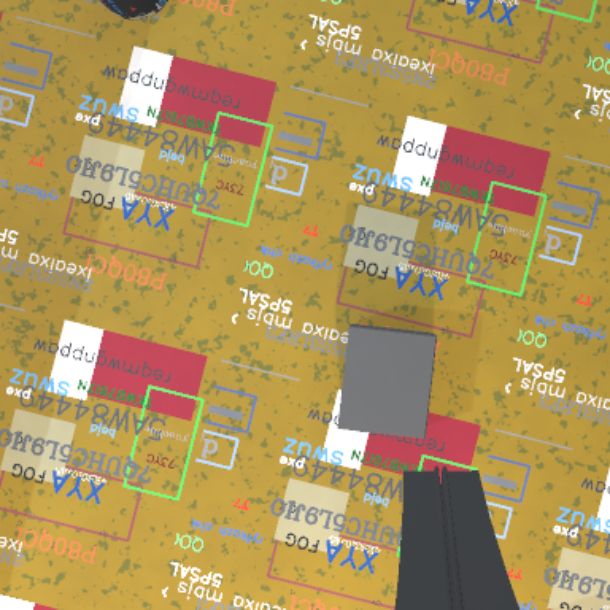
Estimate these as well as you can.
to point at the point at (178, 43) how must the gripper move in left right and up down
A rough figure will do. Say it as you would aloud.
left sixteen centimetres, then up four centimetres
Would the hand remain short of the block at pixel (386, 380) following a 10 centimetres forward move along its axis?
yes
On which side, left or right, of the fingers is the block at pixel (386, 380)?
left
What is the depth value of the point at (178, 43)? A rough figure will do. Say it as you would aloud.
forty centimetres
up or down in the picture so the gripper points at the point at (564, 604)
down
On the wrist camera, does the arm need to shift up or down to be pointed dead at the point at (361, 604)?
down
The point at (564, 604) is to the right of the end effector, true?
yes
